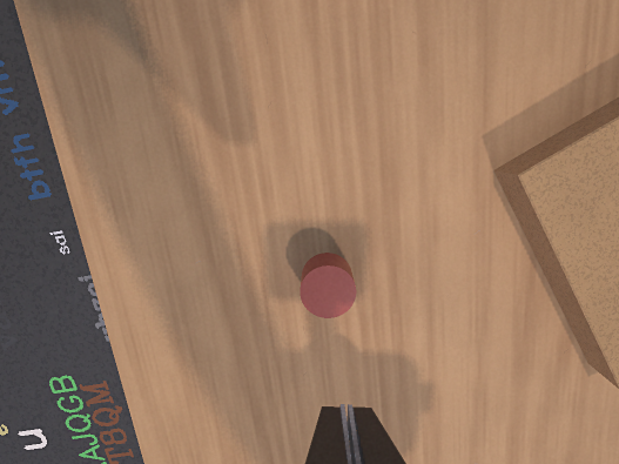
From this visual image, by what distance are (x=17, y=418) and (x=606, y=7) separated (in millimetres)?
401

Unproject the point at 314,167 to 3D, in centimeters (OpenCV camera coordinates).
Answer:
(0.2, -3.3, 21.9)

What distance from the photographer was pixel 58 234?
0.755ft

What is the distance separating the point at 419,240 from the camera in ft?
0.743

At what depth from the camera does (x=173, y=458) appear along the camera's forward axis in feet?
0.856

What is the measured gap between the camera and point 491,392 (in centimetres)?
24.7

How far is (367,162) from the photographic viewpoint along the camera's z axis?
0.218 m

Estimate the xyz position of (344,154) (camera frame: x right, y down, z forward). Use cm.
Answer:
(1.8, -4.0, 21.7)

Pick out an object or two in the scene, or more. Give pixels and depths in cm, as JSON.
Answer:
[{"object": "cylinder", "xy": [328, 286], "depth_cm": 20.7}]

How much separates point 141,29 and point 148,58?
0.041 feet

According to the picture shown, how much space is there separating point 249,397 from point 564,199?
0.203 m

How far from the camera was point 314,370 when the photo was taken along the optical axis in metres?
0.245

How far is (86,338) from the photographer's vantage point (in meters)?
0.244

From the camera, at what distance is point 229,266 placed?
231mm
